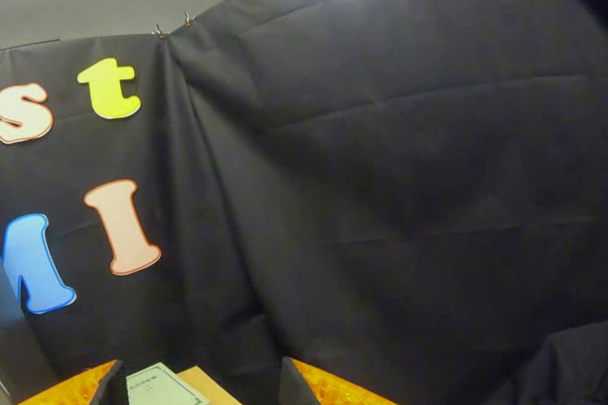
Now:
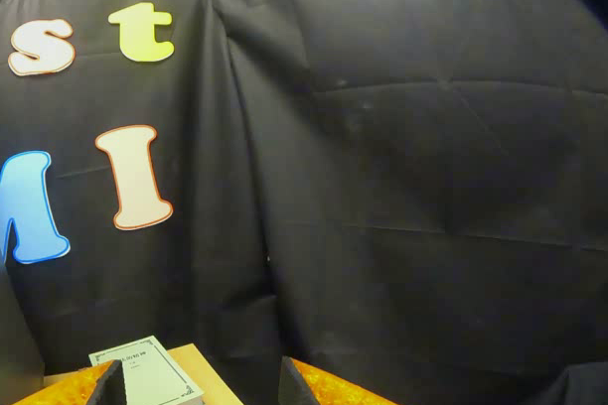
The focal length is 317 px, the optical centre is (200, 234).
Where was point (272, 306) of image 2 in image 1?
[263, 324]
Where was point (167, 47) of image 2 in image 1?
[134, 101]
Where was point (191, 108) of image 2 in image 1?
[164, 158]
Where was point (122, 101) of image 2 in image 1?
[102, 159]
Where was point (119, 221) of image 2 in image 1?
[115, 268]
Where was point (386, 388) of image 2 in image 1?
[382, 383]
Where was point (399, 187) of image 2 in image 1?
[356, 204]
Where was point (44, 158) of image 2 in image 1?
[41, 219]
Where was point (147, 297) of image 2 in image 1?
[151, 331]
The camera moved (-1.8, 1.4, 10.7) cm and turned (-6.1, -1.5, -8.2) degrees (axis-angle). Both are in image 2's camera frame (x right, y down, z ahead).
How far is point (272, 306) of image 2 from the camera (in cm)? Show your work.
Same point in image 1: (263, 324)
Lens distortion: too large to triangulate
Depth by eye ≈ 90.7 cm
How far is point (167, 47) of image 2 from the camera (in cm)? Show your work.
Same point in image 1: (134, 101)
Lens distortion: too large to triangulate
Depth by eye ≈ 81.2 cm
